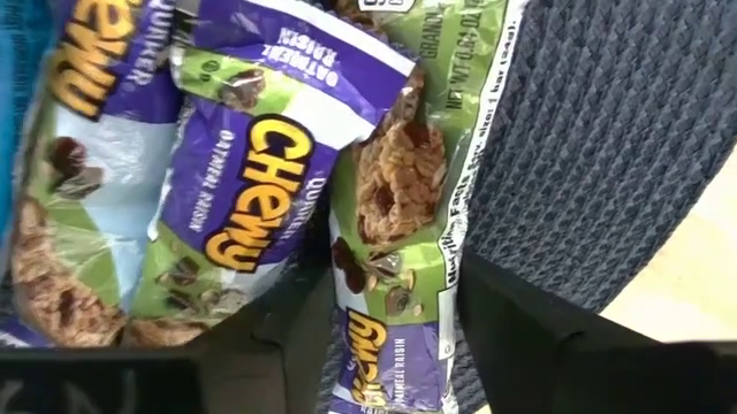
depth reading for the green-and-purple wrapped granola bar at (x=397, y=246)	80 mm
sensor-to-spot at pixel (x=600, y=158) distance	94 mm
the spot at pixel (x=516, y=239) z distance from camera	104 mm
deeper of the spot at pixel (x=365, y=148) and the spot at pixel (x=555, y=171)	The spot at pixel (x=555, y=171)
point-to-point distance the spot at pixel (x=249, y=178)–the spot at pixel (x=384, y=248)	32 mm
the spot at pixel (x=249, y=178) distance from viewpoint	66 mm
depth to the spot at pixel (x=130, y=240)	82 mm
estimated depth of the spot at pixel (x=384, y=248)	80 mm
